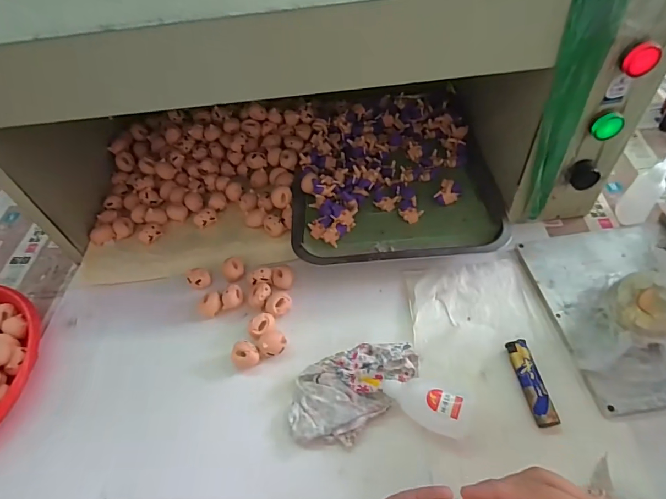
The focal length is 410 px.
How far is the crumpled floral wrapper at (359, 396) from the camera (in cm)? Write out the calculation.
Endpoints: (302, 444), (406, 342)
Physical size ≈ 14.3 cm
Size in pixels = √((406 - 302)² + (444 - 342)²) = 146 px
Distance from the camera = focal length · physical size / size in pixels = 410 · 14.3 / 146 = 40.2 cm
